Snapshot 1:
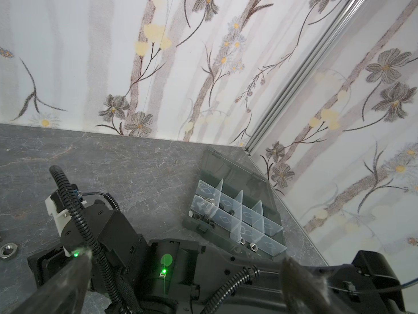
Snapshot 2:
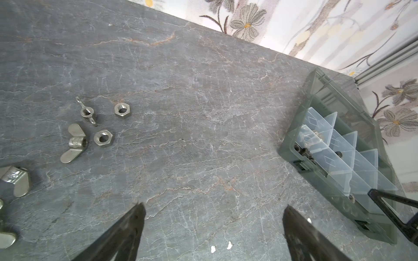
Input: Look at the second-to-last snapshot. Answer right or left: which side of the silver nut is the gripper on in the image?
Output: Right.
